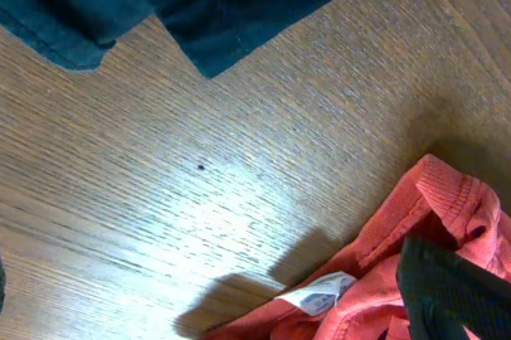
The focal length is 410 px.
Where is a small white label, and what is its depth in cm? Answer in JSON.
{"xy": [312, 297], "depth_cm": 20.3}
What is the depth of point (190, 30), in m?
0.086
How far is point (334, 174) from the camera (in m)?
0.175
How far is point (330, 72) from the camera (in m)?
0.149
